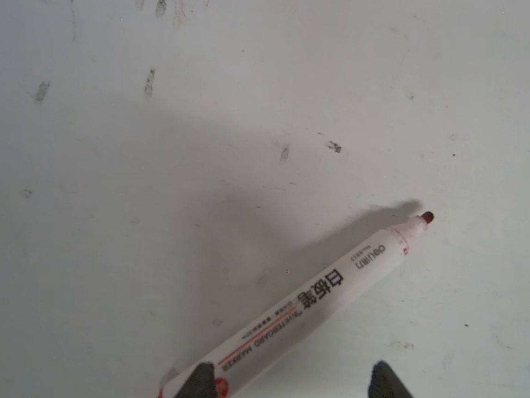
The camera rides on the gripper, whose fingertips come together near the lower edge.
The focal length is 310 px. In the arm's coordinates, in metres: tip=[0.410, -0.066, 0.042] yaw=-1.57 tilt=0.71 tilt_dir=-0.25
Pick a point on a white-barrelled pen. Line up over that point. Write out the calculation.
White-barrelled pen: at (310, 298)
Where the gripper would land: (277, 363)
Error right in the picture ≈ 0.012 m
Error up in the picture ≈ 0.021 m
Picture right, in the arm's axes = (cos(yaw), sin(yaw)) = (cos(-1.57), sin(-1.57)) = (0.001, -1.000)
Picture up, in the arm's axes = (-sin(yaw), cos(yaw)) = (1.000, 0.001)
Move = error right × picture right + error up × picture up = 0.012 × (0.001, -1.000) + 0.021 × (1.000, 0.001) = (0.021, -0.012) m
Target = tip + move = (0.410, -0.066) + (0.021, -0.012) = (0.431, -0.078) m
Length of the move = √(0.021² + (-0.012)²) = 0.024 m
Lined up before the move (within 0.02 m)? 0.024 ≥ 0.02, so no
